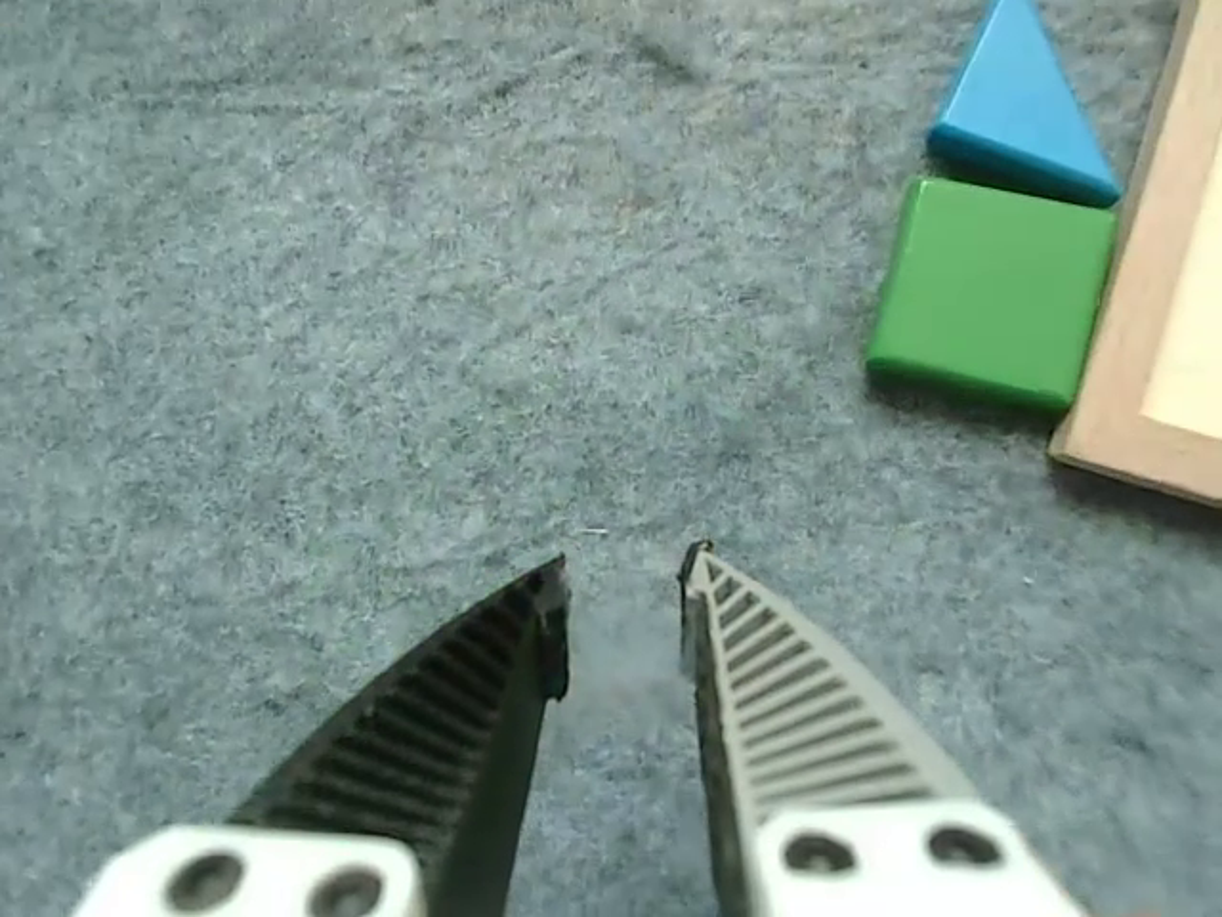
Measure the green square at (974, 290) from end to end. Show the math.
Real size: about 3.5 cm
Opposite edges: (890, 272), (1095, 316)
Size in pixels = sqrt((1095 - 890)^2 + (316 - 272)^2) = 210 px
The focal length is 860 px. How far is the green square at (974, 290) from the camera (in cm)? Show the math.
Depth = focal length * real size / size in pixels = 860 * 3.5 / 210 = 14.3 cm
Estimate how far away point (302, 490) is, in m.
0.17
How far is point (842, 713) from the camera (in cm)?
9.5
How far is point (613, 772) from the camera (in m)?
0.16
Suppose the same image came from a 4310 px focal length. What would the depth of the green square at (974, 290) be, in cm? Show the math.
Depth = focal length * real size / size in pixels = 4310 * 3.5 / 210 = 71.8 cm
